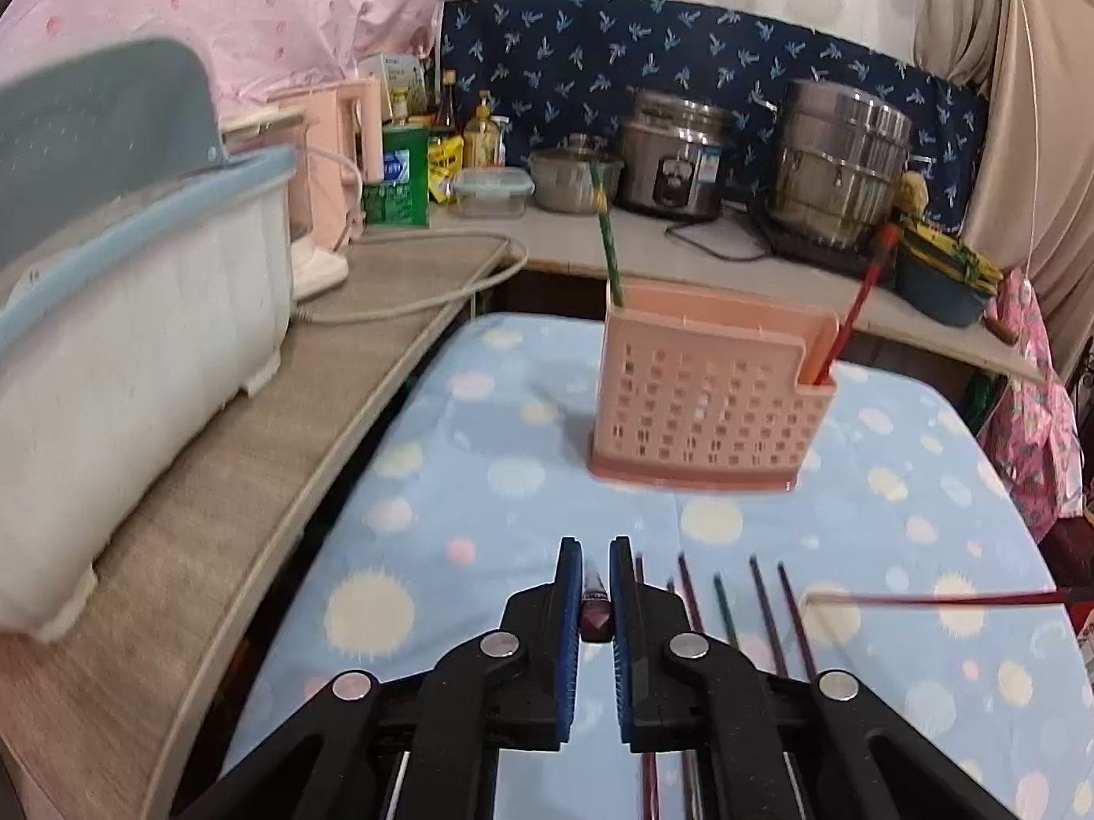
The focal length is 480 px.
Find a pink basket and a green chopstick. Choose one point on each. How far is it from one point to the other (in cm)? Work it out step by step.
Pink basket: pixel (712, 409), depth ≈ 34.2 cm
Green chopstick: pixel (610, 246), depth ≈ 33.4 cm
Gap in the image plane ≈ 13.9 cm
Depth gap = 34.2 - 33.4 = 0.8 cm
Distance = √(gap in the image plane² + depth gap²) = √(13.9² + 0.8²) = 13.9 cm
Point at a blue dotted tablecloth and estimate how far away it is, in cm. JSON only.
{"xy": [468, 511], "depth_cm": 34.8}
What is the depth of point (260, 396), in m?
0.33
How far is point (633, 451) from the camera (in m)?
0.37
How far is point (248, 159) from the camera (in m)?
0.22
